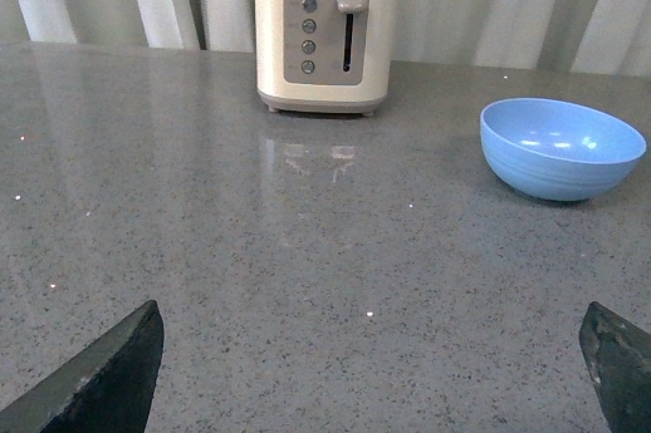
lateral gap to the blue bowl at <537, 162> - Right 0.159 metres
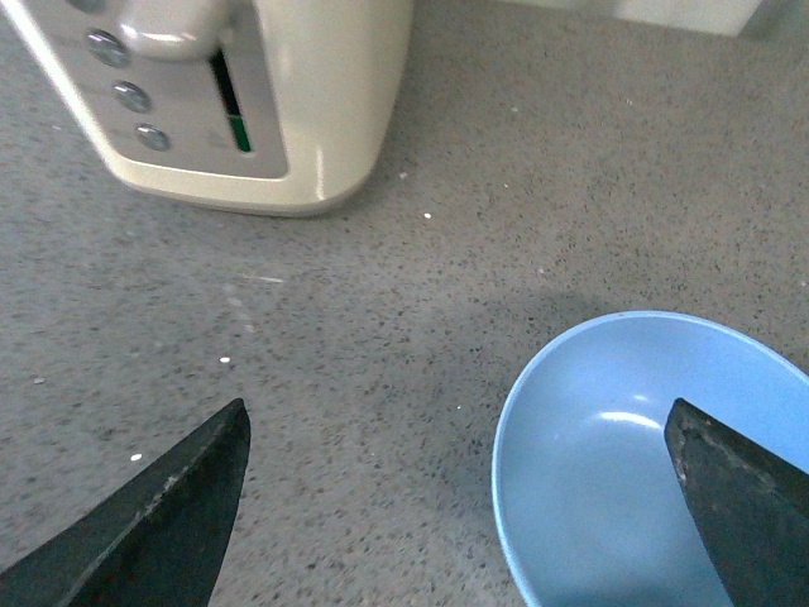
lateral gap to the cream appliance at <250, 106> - Left 0.069 metres
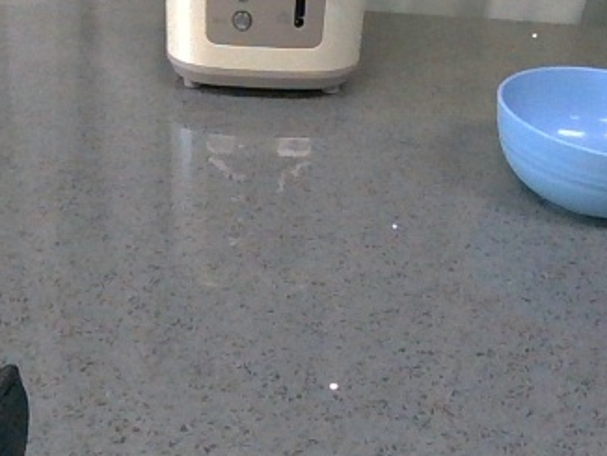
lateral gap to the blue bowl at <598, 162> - Right 0.166 metres
